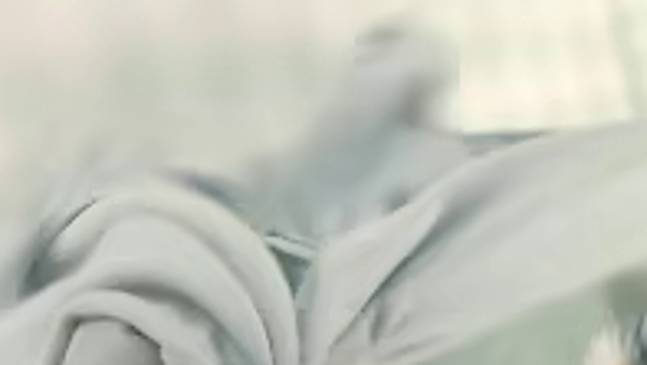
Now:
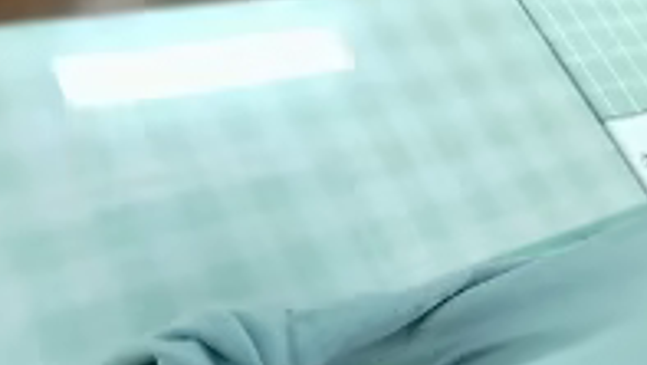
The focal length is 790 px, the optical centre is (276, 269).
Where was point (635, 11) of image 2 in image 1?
out of view
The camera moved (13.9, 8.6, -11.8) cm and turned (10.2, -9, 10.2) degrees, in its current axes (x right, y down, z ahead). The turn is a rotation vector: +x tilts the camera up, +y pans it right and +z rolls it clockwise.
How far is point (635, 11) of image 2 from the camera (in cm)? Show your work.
Match in image 1: out of view, so can't triangulate
Depth ~ 109.8 cm
